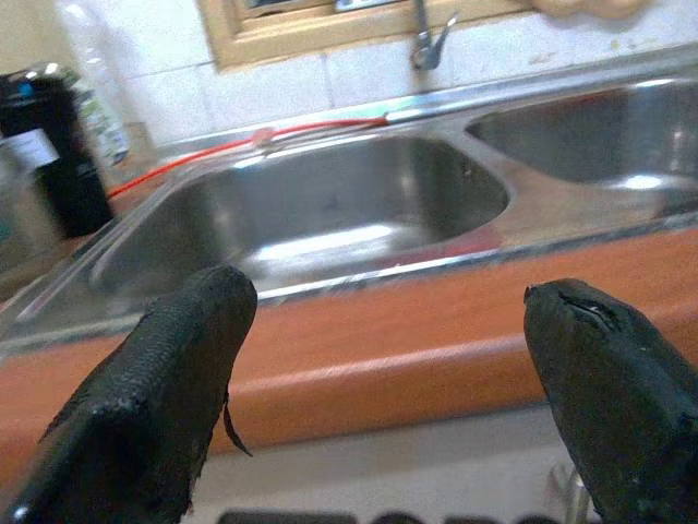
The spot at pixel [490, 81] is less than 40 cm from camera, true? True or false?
False.
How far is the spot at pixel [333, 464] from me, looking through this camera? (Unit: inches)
8.2 in.
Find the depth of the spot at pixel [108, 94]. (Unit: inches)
25.1 in.
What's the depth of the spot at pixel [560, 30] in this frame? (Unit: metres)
0.646 m.
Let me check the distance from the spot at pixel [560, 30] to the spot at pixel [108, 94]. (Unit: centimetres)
67.2 cm.
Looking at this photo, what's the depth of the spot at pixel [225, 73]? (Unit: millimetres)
646 mm.
